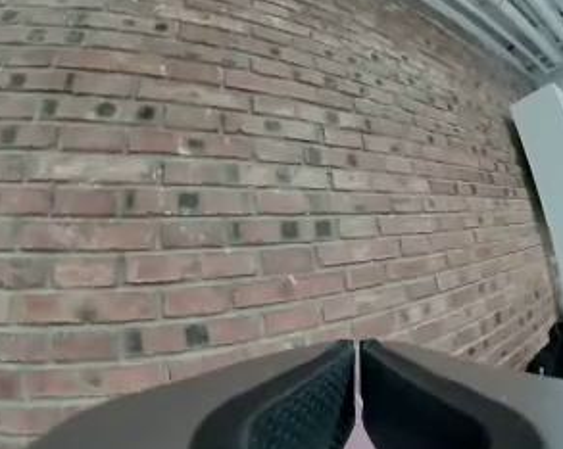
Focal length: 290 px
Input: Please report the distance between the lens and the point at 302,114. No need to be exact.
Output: approx. 687 mm
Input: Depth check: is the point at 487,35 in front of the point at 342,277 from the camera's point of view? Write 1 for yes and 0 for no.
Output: 0
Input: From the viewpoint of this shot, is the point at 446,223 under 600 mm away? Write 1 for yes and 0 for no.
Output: 0
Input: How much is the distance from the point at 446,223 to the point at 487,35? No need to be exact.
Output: approx. 1562 mm
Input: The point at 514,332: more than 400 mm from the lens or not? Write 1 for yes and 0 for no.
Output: 1
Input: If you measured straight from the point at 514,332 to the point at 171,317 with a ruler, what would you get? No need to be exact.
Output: approx. 1067 mm
